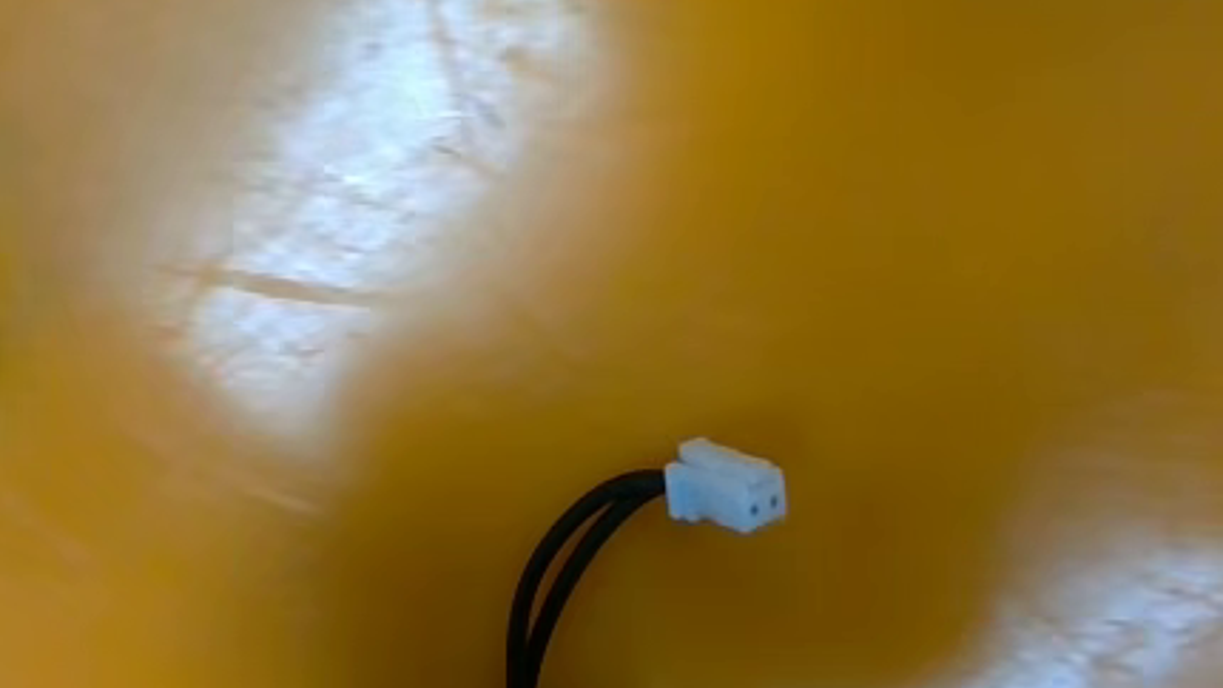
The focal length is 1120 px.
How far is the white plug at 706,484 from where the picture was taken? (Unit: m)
0.092 m
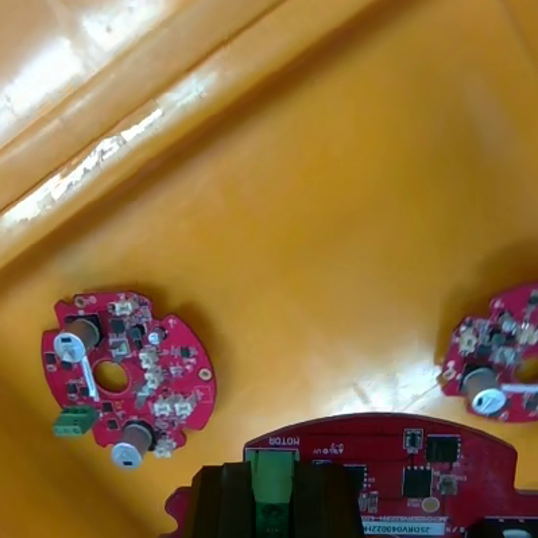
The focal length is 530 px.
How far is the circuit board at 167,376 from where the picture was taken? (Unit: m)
0.257 m
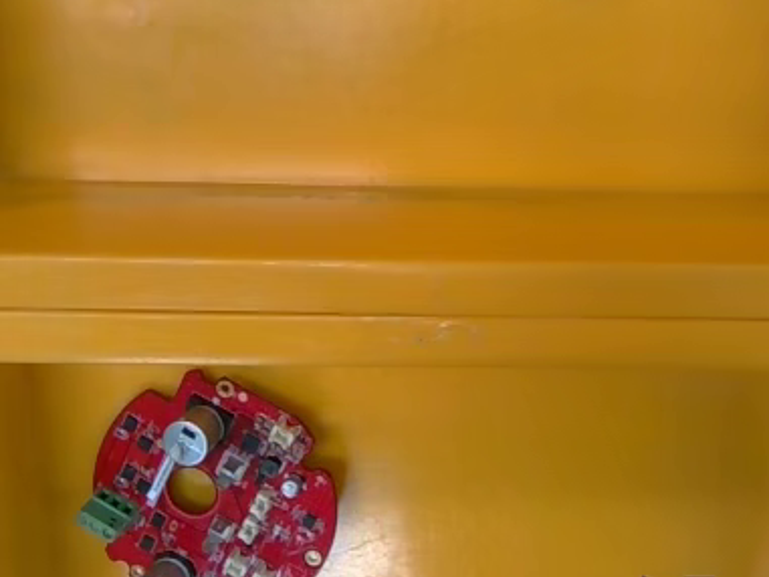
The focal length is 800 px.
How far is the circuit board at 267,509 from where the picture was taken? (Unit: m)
0.276 m
